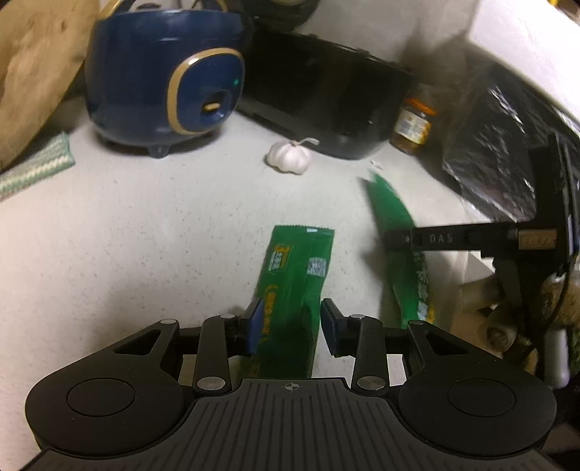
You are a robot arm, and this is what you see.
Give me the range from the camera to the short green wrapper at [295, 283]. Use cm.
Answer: I'd say 17.4 cm.
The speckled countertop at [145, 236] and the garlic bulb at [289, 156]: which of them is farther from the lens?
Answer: It's the garlic bulb.
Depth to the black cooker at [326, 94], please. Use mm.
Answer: 343 mm.
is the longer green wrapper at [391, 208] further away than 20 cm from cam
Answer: Yes.
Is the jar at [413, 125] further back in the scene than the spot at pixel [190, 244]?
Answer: Yes.
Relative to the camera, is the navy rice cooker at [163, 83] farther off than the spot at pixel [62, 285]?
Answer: Yes.
